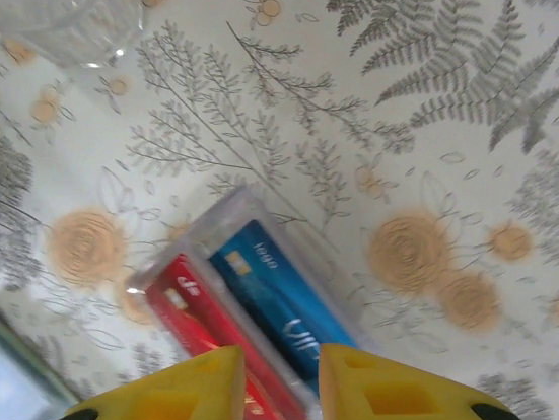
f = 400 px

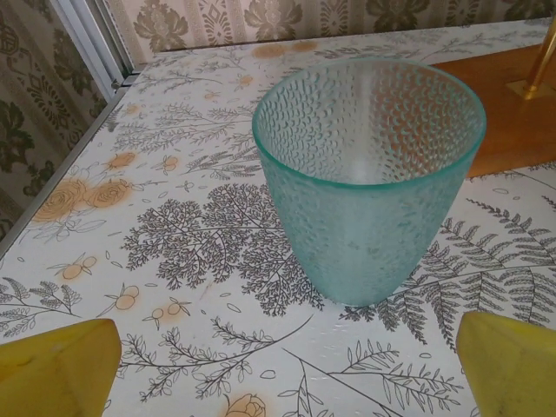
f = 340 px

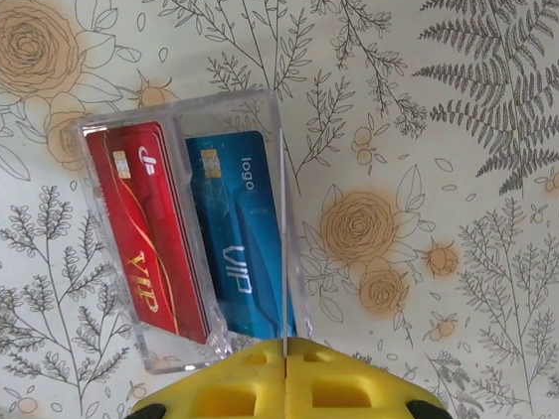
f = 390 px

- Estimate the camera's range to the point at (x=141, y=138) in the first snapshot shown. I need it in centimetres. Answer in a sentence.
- The depth of the point at (x=141, y=138) in the first snapshot shown is 21.4 centimeters.
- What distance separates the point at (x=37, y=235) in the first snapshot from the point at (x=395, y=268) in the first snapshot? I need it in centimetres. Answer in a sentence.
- Between the point at (x=37, y=235) in the first snapshot and the point at (x=395, y=268) in the first snapshot, the distance is 19.3 centimeters.
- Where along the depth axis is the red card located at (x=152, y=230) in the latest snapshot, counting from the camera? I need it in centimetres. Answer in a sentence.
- The camera is separated from the red card located at (x=152, y=230) in the latest snapshot by 15.1 centimeters.
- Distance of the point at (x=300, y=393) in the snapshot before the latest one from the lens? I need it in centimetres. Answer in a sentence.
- From the lens, the point at (x=300, y=393) in the snapshot before the latest one is about 14.8 centimeters away.
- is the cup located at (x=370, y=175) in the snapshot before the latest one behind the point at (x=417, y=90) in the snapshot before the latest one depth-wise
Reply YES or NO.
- YES.
